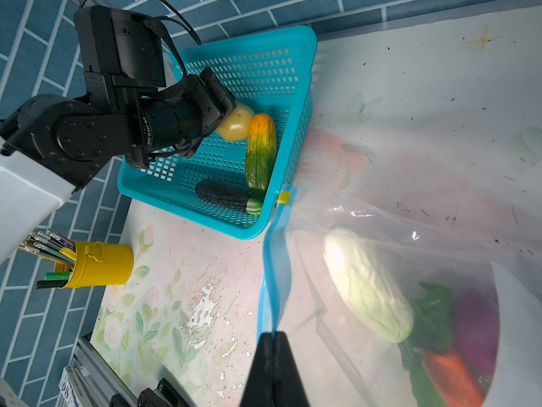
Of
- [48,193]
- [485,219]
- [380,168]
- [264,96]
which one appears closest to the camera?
[48,193]

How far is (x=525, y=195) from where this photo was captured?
0.803ft

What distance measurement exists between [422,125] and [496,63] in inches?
3.87

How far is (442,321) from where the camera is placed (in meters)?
0.249

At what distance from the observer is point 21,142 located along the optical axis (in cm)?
16.9

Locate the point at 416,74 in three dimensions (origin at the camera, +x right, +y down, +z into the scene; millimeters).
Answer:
(202, -166, 325)

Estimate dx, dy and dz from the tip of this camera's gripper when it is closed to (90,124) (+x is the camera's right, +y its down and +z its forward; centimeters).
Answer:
(-14.9, -11.5, 10.0)

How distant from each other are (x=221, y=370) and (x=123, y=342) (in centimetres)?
28.6

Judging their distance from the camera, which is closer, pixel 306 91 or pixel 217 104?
pixel 306 91

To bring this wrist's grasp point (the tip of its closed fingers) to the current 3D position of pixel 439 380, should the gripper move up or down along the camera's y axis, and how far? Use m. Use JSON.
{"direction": "down", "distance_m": 0.123}

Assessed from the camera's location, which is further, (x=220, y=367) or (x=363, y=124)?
(x=220, y=367)

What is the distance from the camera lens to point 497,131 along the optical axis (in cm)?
26.9

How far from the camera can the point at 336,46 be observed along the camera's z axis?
0.396 meters

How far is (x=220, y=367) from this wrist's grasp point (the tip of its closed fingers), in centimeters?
35.8

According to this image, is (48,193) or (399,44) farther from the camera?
(399,44)

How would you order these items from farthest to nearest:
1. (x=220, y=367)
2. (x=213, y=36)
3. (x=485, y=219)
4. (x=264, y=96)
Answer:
(x=213, y=36) → (x=264, y=96) → (x=220, y=367) → (x=485, y=219)

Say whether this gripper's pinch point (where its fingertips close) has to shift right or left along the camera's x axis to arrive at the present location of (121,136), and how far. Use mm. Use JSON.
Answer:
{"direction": "left", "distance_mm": 136}

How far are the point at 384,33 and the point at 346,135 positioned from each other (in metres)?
0.157

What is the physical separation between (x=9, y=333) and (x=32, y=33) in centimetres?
57.4

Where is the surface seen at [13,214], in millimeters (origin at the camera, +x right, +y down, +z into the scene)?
(-194, 8, 172)

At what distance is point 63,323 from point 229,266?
0.501 meters

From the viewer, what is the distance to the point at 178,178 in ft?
1.688

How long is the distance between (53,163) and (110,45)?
0.110 metres

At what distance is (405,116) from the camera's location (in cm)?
32.0

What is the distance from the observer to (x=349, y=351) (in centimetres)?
29.1

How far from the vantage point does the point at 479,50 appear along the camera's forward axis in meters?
0.296

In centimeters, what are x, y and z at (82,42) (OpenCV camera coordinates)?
(-16.9, -13.5, 21.2)
